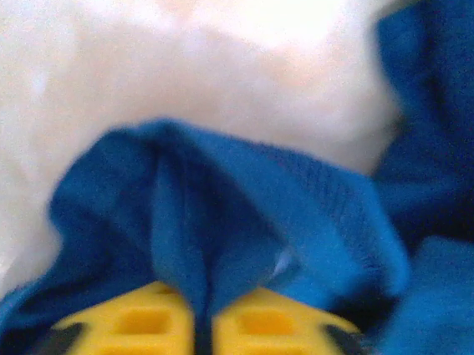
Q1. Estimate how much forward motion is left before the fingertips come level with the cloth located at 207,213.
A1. 0.011 m.

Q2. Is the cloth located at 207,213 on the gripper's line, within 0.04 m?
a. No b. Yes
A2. b

